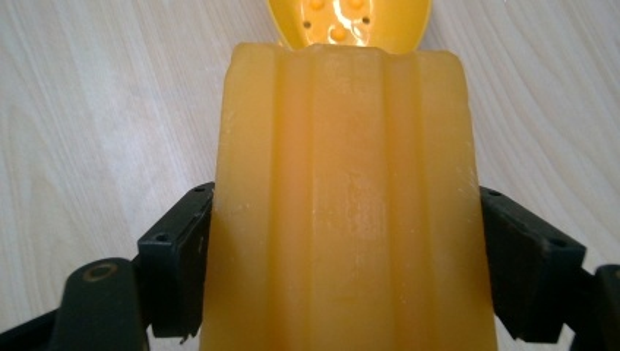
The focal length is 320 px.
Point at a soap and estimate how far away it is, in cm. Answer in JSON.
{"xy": [347, 269], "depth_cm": 7.4}
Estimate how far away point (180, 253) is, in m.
0.06
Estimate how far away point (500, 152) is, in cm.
19.0
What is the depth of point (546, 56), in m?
0.20
